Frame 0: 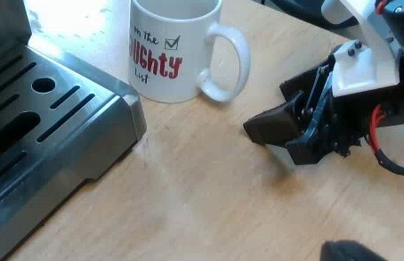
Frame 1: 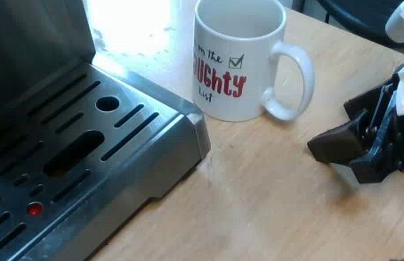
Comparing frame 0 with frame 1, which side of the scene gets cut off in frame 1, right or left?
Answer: right
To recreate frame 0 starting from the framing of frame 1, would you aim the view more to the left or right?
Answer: right
